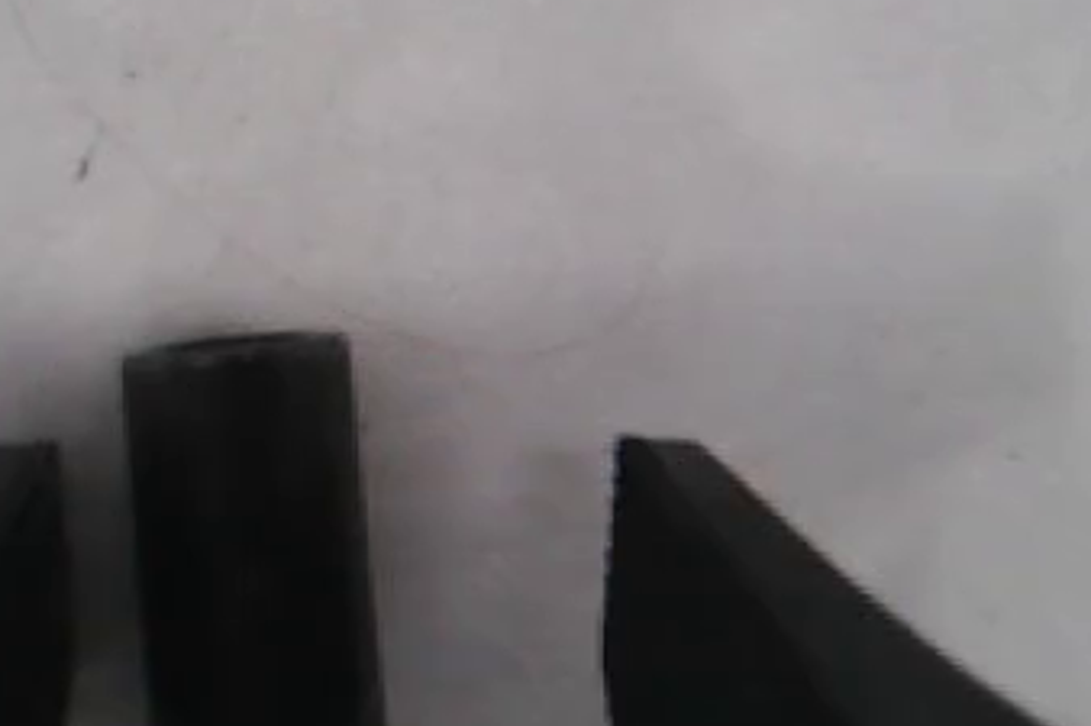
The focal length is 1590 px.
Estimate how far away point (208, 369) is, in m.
0.115
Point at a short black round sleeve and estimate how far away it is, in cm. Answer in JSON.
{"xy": [250, 582], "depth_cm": 11.3}
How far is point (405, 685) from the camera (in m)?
0.135
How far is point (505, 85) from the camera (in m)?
0.142
